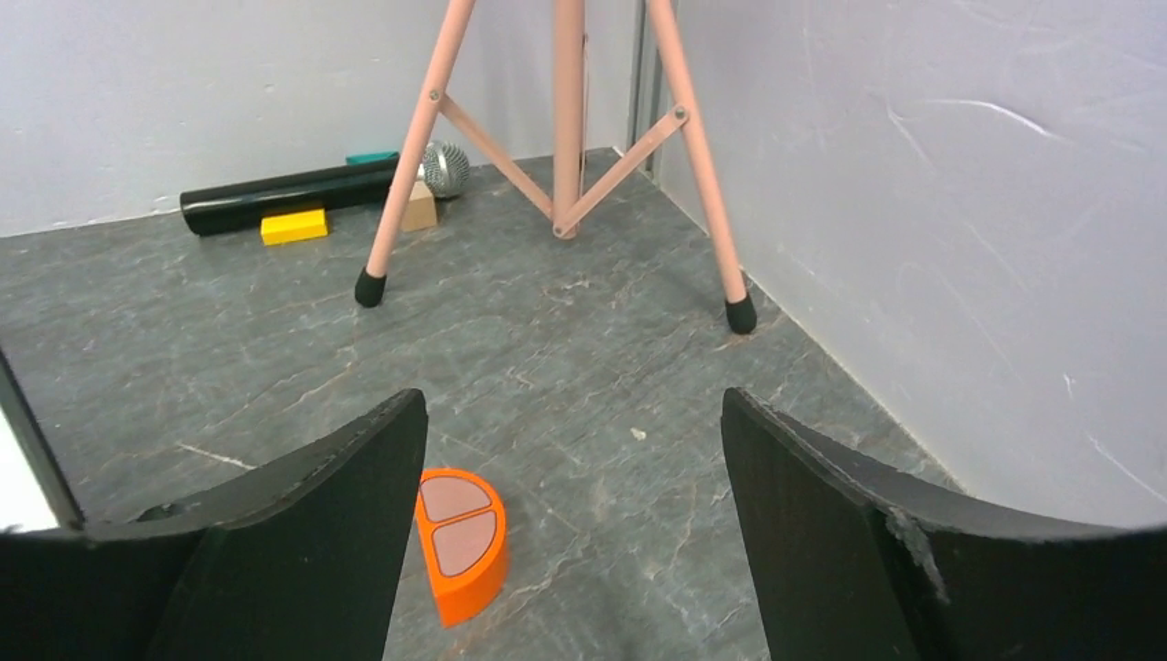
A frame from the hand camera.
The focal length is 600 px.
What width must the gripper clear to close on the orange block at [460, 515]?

Approx. 36 mm

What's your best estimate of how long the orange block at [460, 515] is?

Approx. 64 mm

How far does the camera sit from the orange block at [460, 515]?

Approx. 267 mm

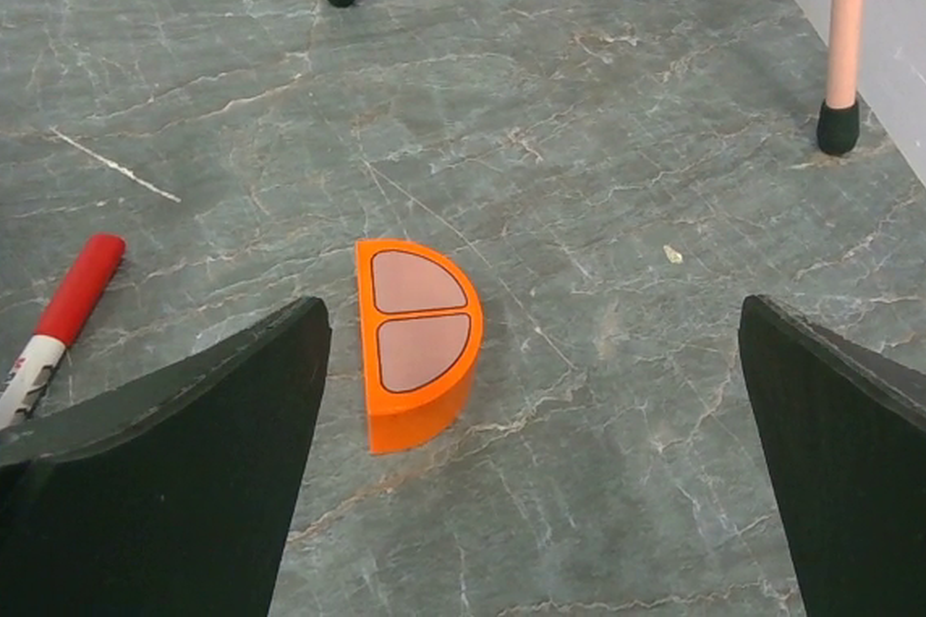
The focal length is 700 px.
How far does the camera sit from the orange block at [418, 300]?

Approx. 225 mm

